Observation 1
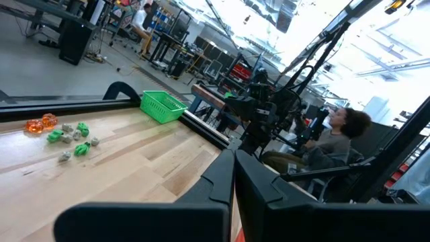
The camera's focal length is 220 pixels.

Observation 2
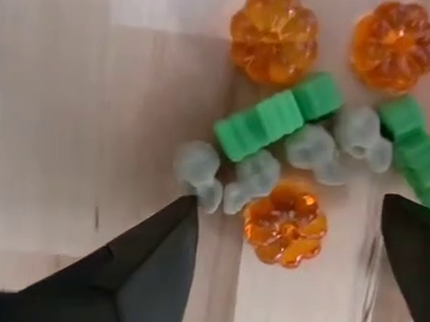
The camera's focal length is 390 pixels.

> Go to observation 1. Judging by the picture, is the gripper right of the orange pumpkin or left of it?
Right
